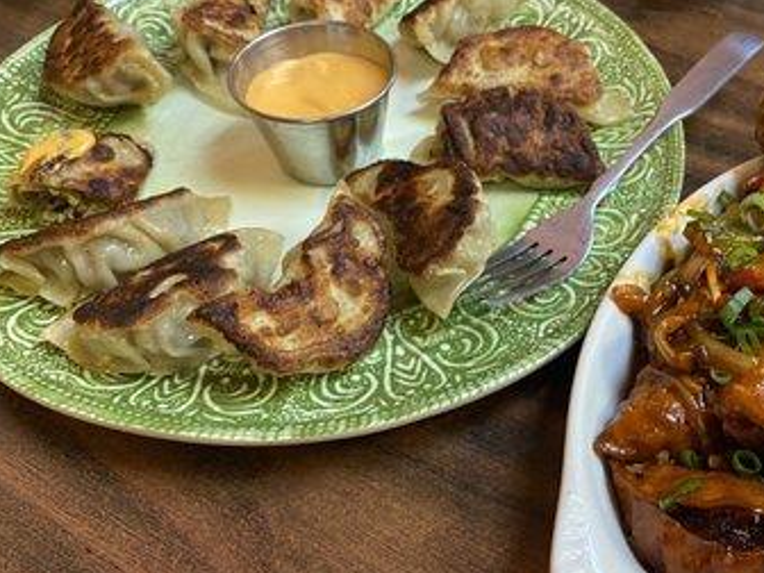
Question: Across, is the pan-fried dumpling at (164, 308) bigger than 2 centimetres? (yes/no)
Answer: yes

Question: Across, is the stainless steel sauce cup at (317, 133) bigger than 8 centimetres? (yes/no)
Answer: no

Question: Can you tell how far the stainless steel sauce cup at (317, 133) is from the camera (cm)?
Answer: About 47.8 centimetres from the camera.

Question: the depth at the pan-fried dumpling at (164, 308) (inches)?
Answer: 16.4 inches or so.

